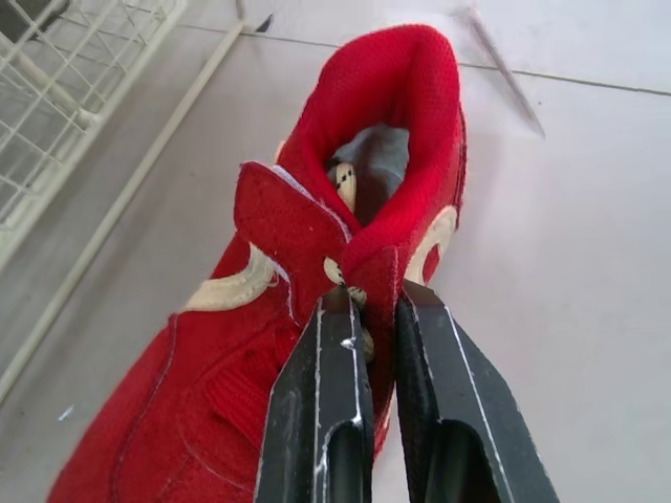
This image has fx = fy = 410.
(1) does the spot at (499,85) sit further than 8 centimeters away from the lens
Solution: Yes.
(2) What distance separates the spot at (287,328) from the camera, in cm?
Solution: About 11.6 centimeters.
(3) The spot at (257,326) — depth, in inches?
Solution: Close to 4.7 inches.
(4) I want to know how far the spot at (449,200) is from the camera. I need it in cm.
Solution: Estimated at 11.6 centimeters.
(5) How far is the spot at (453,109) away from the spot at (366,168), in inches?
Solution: roughly 1.1 inches
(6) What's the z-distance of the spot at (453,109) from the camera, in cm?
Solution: 10.4 centimeters from the camera.
